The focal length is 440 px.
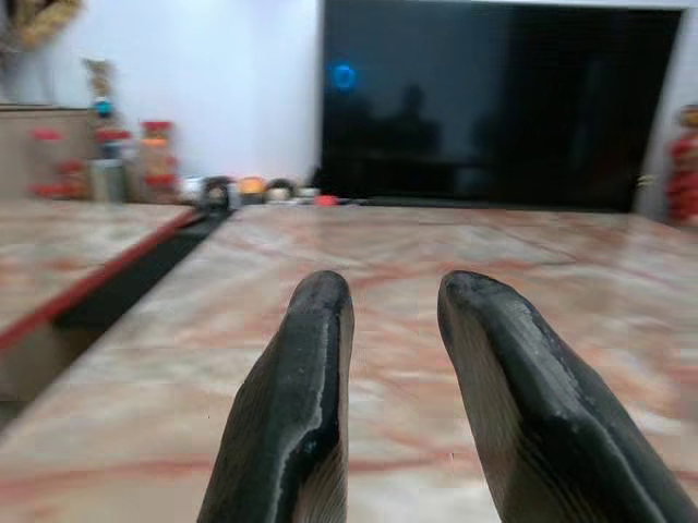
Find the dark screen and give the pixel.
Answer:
(496, 104)

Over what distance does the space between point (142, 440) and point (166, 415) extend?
0.03 metres

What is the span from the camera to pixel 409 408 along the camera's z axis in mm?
330

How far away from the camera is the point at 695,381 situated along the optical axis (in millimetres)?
367

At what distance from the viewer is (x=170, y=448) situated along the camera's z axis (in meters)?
0.29

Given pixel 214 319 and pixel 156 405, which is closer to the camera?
pixel 156 405

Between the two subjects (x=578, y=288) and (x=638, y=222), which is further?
(x=638, y=222)

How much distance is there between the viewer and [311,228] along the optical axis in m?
0.82

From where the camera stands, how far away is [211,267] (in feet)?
1.96

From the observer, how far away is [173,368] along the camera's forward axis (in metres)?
0.37

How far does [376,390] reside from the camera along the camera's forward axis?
0.35 m

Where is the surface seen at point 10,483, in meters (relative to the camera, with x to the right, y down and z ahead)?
(-0.202, 0.136, 0.263)

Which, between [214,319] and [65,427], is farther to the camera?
[214,319]

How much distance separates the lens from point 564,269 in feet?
2.03

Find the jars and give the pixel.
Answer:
[108, 163]

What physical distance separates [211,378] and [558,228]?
28.83 inches

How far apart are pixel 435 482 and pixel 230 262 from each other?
434 millimetres

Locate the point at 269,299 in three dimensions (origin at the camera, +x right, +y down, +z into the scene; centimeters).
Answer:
(-9.1, 4.9, 50.5)

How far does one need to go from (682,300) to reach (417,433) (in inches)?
16.66
